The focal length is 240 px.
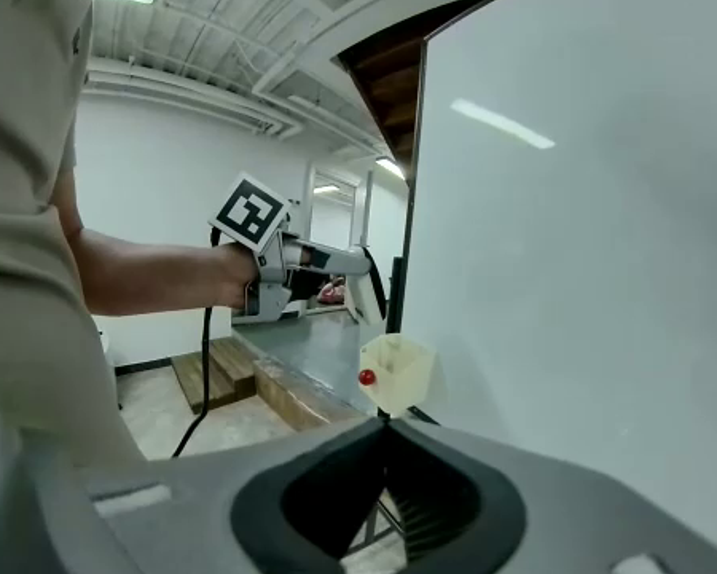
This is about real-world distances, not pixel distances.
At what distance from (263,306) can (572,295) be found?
1.233 feet

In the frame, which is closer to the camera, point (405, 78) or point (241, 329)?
point (405, 78)

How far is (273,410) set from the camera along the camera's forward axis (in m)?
1.653

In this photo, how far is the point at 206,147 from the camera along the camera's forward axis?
2.128m

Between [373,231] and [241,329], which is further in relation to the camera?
[373,231]

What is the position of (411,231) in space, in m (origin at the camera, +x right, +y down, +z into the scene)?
(0.111, -0.117, 0.493)

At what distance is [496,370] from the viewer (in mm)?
314

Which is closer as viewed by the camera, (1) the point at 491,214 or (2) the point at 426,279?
(1) the point at 491,214

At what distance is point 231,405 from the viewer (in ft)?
5.439

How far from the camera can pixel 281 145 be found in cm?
274.4

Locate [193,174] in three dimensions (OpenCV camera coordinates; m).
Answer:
(-1.659, -1.122, 2.094)

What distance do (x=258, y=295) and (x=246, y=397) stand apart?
1.904 m

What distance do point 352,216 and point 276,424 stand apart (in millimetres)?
3136

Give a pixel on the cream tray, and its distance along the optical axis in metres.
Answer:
(402, 370), 0.384 metres

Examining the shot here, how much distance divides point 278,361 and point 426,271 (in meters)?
1.756

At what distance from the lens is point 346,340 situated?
250.2 centimetres

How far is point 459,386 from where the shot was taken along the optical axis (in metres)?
0.372

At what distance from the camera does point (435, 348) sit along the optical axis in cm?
42.6
